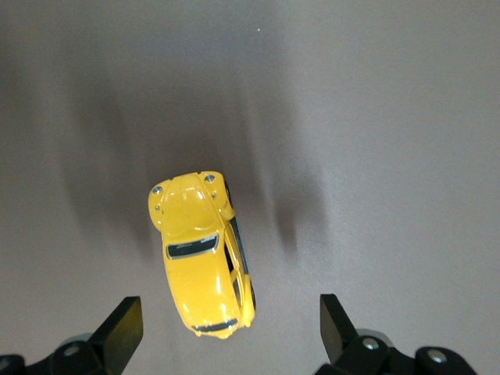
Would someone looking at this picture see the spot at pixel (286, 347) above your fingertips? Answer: No
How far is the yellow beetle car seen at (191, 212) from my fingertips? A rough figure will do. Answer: About 5 centimetres
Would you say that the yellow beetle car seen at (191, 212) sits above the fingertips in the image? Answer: Yes
